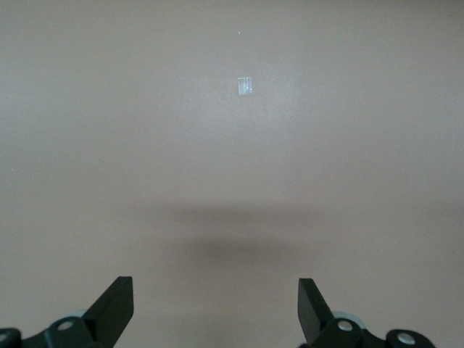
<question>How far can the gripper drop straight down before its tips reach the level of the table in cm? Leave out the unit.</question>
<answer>36.2</answer>
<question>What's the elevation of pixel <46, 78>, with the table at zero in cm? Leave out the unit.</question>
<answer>0.0</answer>
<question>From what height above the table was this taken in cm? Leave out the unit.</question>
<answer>51.5</answer>
